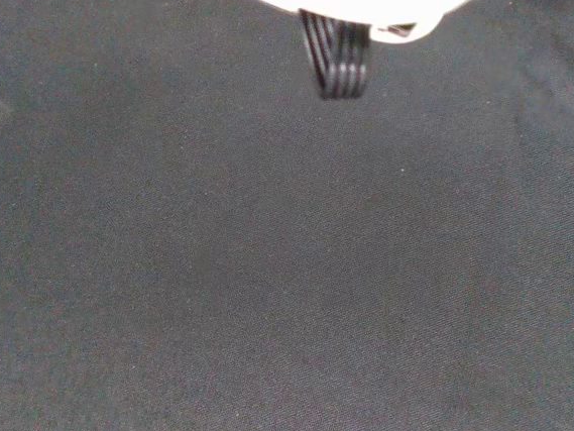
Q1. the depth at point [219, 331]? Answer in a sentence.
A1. Along the camera's viewing axis, point [219, 331] is 24 centimetres out.

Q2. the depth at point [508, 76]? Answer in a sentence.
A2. Along the camera's viewing axis, point [508, 76] is 26 centimetres out.

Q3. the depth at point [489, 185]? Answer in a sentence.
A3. Along the camera's viewing axis, point [489, 185] is 25 centimetres out.

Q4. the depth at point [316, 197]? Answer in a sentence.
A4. Along the camera's viewing axis, point [316, 197] is 25 centimetres out.

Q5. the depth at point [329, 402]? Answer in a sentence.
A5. Along the camera's viewing axis, point [329, 402] is 24 centimetres out.

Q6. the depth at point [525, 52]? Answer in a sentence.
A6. Along the camera's viewing axis, point [525, 52] is 27 centimetres out.

